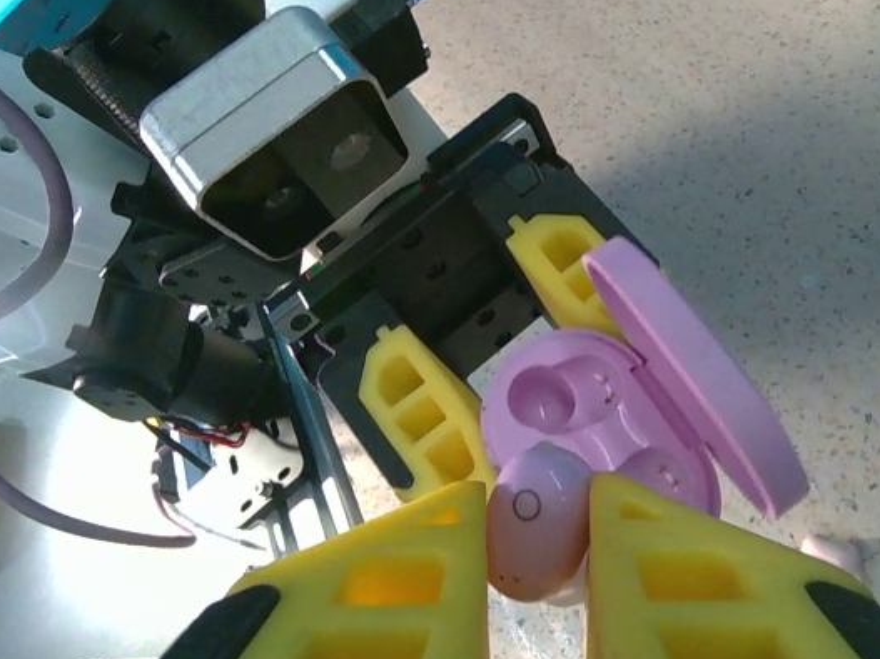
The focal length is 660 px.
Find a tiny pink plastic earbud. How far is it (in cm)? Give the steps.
Location: (538, 503)
Endpoints: (534, 600), (542, 443)
Apparent size = sqrt((542 - 534)**2 + (600 - 443)**2) = 157 px
True size ~ 2.0 cm
Distance = focal length * true size / apparent size = 660 * 2.0 / 157 = 8.4 cm
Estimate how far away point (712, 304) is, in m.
0.348
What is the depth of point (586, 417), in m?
0.144
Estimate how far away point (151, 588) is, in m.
0.451
